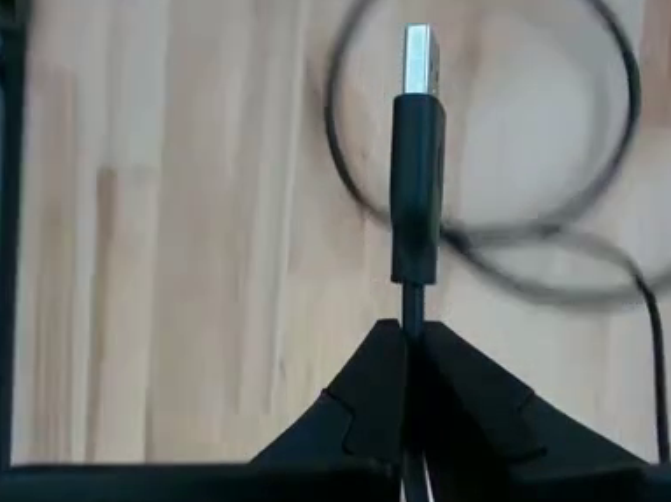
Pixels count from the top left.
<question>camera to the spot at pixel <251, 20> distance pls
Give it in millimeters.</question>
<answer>Approx. 349 millimeters</answer>
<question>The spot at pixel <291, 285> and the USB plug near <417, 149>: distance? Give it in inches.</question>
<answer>Approx. 10.2 inches</answer>
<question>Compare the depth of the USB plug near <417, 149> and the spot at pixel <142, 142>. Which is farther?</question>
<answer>The spot at pixel <142, 142></answer>
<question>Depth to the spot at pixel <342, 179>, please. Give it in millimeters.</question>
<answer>Approx. 337 millimeters</answer>
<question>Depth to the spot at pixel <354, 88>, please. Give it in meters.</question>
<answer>Approx. 0.332 meters</answer>
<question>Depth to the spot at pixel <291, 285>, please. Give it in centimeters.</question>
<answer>Approx. 35.0 centimeters</answer>
